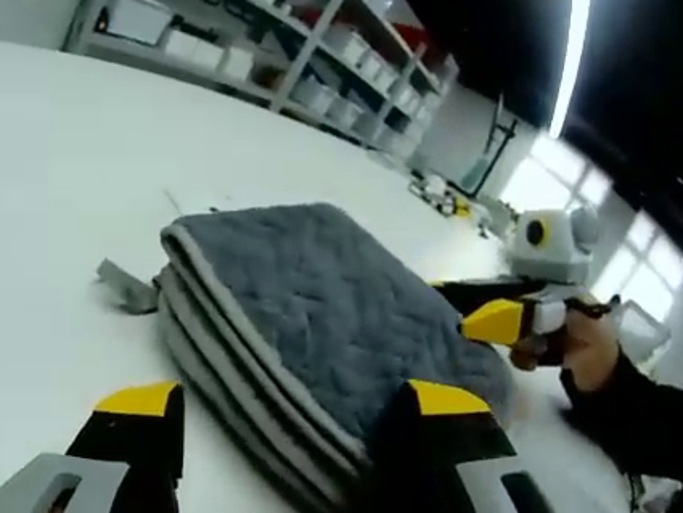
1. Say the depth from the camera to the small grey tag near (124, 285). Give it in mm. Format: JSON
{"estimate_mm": 136}
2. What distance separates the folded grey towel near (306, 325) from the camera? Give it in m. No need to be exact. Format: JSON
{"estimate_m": 0.14}
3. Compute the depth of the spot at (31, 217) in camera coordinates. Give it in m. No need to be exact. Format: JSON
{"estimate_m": 0.13}
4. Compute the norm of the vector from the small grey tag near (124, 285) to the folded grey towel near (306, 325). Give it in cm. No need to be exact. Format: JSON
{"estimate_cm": 9}
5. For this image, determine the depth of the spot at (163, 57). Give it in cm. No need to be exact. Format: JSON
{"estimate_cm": 156}
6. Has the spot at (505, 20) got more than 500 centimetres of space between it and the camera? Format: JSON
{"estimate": false}
